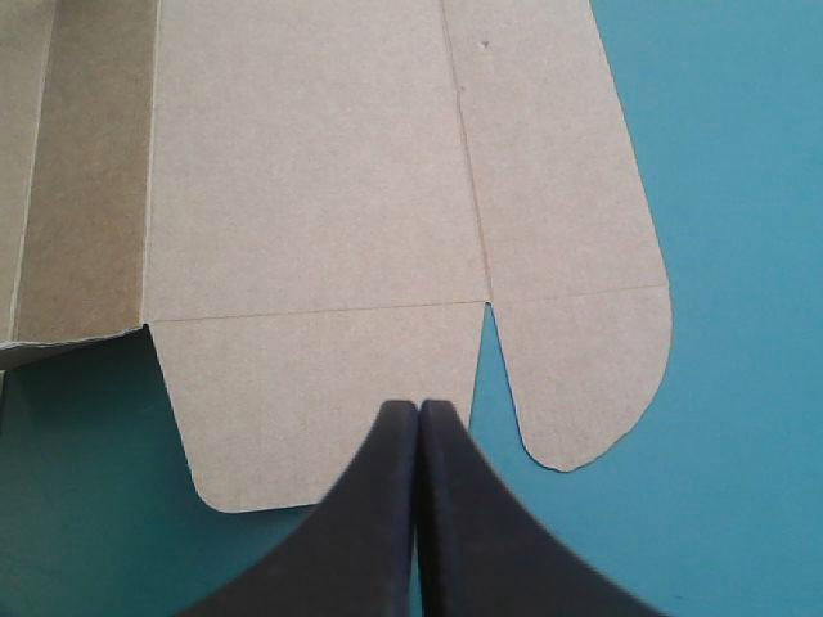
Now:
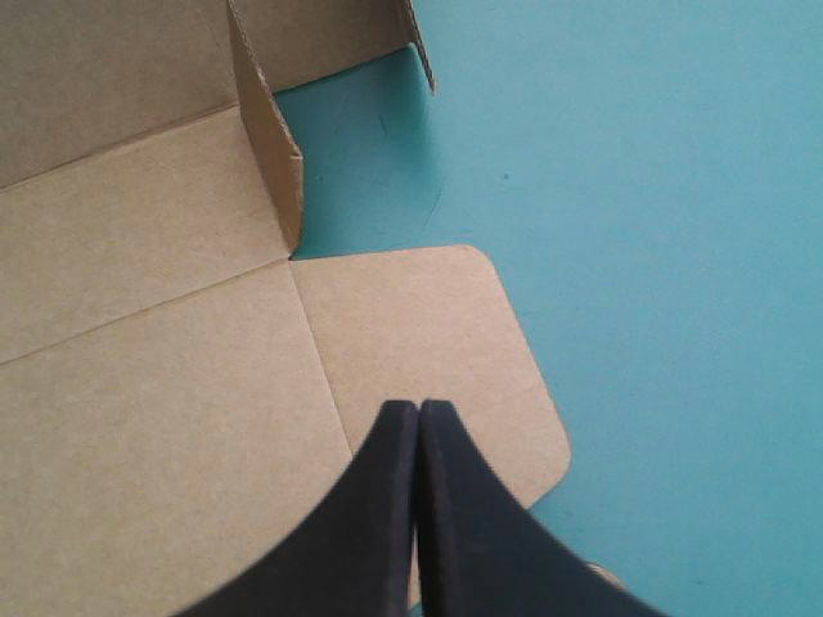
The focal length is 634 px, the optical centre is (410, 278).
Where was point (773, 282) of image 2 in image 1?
[739, 316]
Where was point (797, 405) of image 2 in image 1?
[764, 429]
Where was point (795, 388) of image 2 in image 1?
[761, 414]
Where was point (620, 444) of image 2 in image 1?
[600, 464]
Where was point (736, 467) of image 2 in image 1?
[708, 486]
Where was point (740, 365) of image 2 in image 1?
[710, 392]
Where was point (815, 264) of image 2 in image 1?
[777, 300]
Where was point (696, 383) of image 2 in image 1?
[670, 408]
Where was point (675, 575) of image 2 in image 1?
[653, 588]
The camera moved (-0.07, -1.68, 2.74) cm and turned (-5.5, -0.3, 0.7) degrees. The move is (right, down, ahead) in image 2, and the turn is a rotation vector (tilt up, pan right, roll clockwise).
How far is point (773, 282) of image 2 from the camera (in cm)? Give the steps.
Same point in image 1: (739, 316)
Lens distortion: small
With the camera's turn undone = (739, 316) rotated by (5.5, 0.3, -0.7) degrees = (743, 251)
Shift in y = 251 − 282 = -31 px
Pixels from centre = 251 − 278 = -27 px
Depth = (focal length × move down − pixels from centre × move ahead) ÷ shift = (634 × (-1.68) − (-27) × 2.74) ÷ (-31) = (-1065.12 − (-73.98)) ÷ (-31) = -991.14 ÷ (-31) = 32.0 cm
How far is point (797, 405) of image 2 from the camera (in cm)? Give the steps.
Same point in image 1: (764, 429)
Lens distortion: small
With the camera's turn undone = (764, 429) rotated by (5.5, 0.3, -0.7) degrees = (764, 362)
Shift in y = 362 − 405 = -43 px
Pixels from centre = 362 − 278 = 84 px
Depth = (focal length × move down − pixels from centre × move ahead) ÷ shift = (634 × (-1.68) − 84 × 2.74) ÷ (-43) = (-1065.12 − 230.16) ÷ (-43) = -1295.28 ÷ (-43) = 30.1 cm
